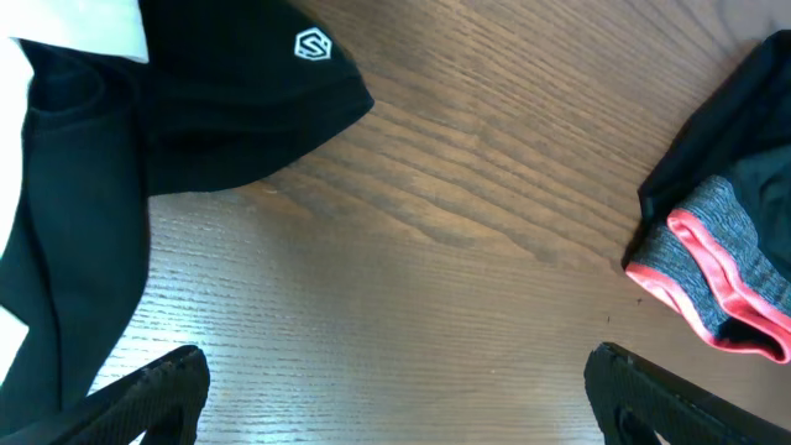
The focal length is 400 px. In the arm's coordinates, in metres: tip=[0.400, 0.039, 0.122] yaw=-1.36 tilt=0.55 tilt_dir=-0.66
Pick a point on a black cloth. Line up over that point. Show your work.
Black cloth: at (190, 122)
Where the gripper would land: (290, 260)
Error right in the picture ≈ -0.044 m
Error up in the picture ≈ 0.067 m
Picture right, in the arm's axes = (cos(yaw), sin(yaw)) = (cos(-1.36), sin(-1.36)) = (0.209, -0.978)
Picture up, in the arm's axes = (-sin(yaw), cos(yaw)) = (0.978, 0.209)
Move = error right × picture right + error up × picture up = -0.044 × (0.209, -0.978) + 0.067 × (0.978, 0.209) = (0.056, 0.057) m
Target = tip + move = (0.400, 0.039) + (0.056, 0.057) = (0.456, 0.096) m
Length of the move = √(0.056² + 0.057²) = 0.080 m
Already lined up (within 0.02 m)? 0.080 ≥ 0.02, so no
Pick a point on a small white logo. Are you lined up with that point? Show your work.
Small white logo: at (314, 43)
Where the gripper would land: (290, 260)
Error right in the picture ≈ 0.011 m
Error up in the picture ≈ 0.108 m
Picture right, in the arm's axes = (cos(yaw), sin(yaw)) = (cos(-1.36), sin(-1.36)) = (0.209, -0.978)
Picture up, in the arm's axes = (-sin(yaw), cos(yaw)) = (0.978, 0.209)
Move = error right × picture right + error up × picture up = 0.011 × (0.209, -0.978) + 0.108 × (0.978, 0.209) = (0.108, 0.012) m
Target = tip + move = (0.400, 0.039) + (0.108, 0.012) = (0.508, 0.051) m
Length of the move = √(0.108² + 0.012²) = 0.109 m
Lined up (within 0.02 m)? 0.109 ≥ 0.02, so no
